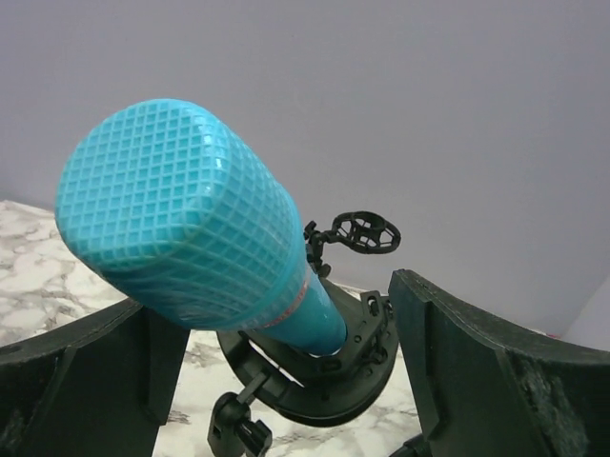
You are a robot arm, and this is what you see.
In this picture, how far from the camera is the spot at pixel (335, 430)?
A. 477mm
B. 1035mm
A
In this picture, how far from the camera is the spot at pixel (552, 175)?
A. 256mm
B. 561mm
B
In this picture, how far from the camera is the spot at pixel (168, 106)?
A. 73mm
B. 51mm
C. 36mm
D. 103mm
A
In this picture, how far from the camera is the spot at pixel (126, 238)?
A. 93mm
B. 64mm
B
